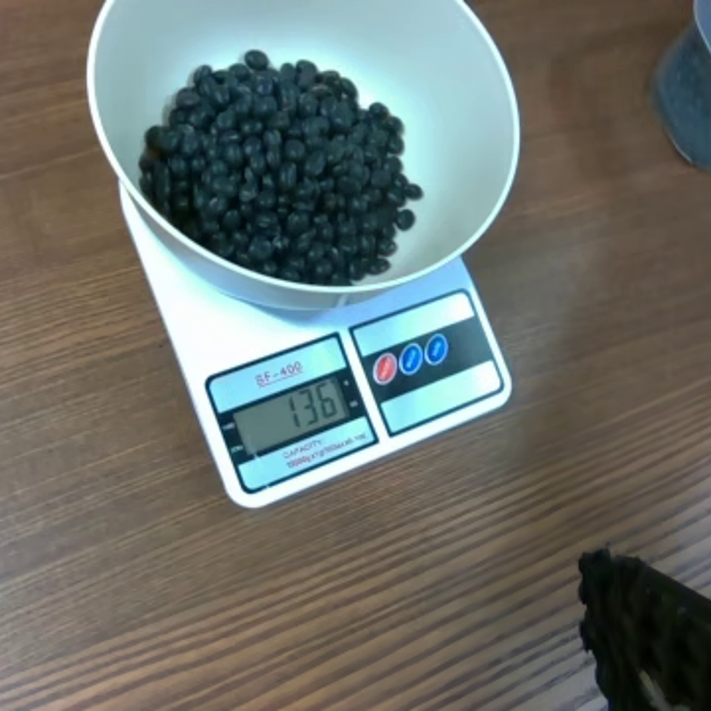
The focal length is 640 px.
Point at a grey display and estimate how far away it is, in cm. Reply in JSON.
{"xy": [309, 407], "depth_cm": 29.5}
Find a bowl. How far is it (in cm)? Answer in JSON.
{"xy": [409, 48], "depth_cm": 29.6}
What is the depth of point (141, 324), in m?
0.310
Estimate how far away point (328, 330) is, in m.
0.303
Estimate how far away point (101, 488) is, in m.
0.286
